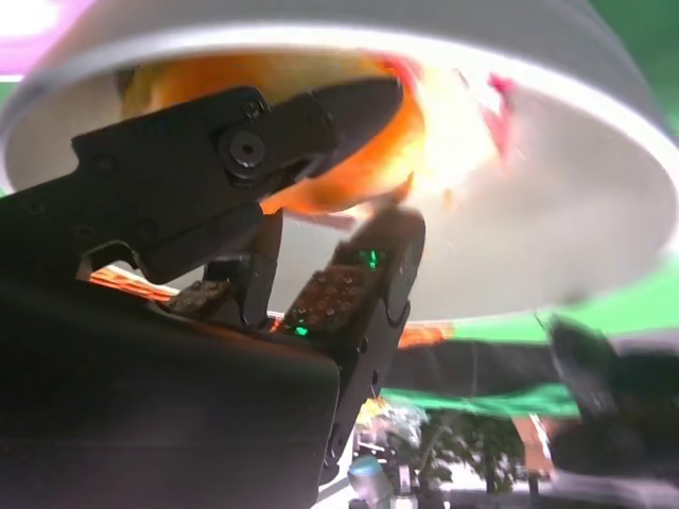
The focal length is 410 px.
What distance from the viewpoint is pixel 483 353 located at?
3.272 feet

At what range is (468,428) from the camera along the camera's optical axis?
3.90 metres

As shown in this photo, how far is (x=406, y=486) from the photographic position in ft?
3.55

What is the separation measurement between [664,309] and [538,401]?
0.63m

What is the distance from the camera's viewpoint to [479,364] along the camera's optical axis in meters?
0.99

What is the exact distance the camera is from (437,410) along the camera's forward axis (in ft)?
3.43

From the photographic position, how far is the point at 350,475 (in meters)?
1.47

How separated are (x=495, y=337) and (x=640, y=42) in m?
0.58

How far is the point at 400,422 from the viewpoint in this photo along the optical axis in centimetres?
96.9

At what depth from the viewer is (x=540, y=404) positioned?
3.373ft

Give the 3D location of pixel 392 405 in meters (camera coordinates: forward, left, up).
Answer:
(0.981, -0.116, -0.362)

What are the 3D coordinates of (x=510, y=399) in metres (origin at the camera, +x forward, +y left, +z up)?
(0.994, -0.406, -0.353)

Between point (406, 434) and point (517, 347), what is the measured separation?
0.35 m
